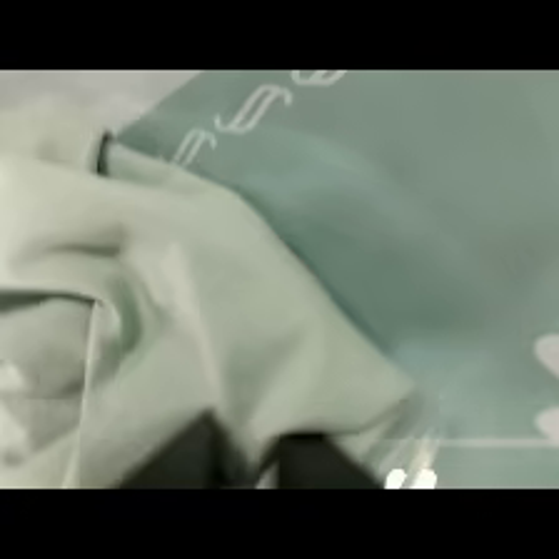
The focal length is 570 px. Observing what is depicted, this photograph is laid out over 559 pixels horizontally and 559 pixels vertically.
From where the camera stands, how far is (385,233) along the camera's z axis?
0.562ft

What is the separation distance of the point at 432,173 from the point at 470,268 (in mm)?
29

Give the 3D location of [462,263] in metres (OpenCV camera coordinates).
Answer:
(0.064, -0.014, 0.165)

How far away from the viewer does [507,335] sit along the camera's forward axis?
164mm

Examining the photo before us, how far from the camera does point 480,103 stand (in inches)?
5.76

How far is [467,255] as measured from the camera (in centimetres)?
16.4

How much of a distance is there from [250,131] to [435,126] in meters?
0.063

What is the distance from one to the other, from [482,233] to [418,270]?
0.020 metres

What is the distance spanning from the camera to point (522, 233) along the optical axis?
5.99 inches

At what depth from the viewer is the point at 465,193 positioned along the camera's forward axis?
158 mm

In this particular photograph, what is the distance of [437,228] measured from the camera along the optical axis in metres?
0.167

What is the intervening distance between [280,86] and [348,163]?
0.110 feet

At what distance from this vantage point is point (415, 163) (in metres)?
0.164

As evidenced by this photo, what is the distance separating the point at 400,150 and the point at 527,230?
41 millimetres

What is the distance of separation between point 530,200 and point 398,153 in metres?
0.039

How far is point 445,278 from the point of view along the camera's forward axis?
0.168 metres

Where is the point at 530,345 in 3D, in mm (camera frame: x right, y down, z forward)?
(81, 10, 162)

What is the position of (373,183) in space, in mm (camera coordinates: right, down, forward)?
(39, -38, 172)
